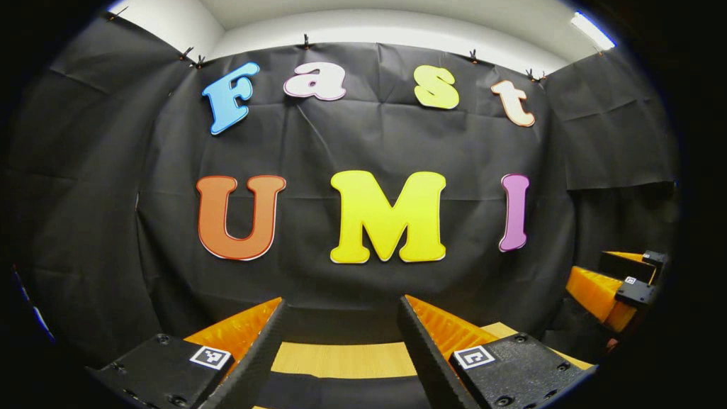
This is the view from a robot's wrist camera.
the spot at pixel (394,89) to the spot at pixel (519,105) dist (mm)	529
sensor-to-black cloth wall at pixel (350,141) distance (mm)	641
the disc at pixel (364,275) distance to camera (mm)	not in this picture
